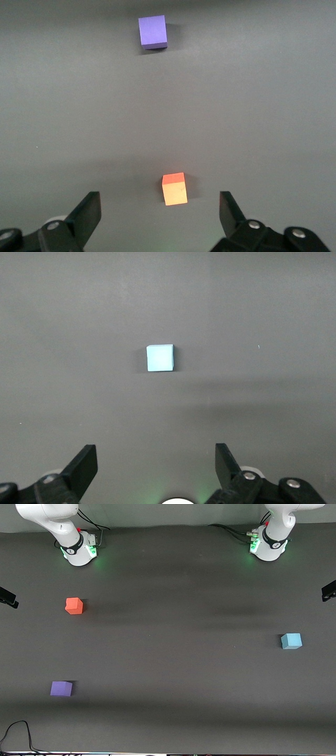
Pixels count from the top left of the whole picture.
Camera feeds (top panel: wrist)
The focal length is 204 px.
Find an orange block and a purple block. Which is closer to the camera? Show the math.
Orange block: at (174, 188), depth ≈ 54.6 cm
Purple block: at (152, 32), depth ≈ 47.5 cm
Depths: 47.5 < 54.6
Closer: purple block
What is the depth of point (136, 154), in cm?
59.0
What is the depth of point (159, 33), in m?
0.476
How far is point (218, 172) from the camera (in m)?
0.595
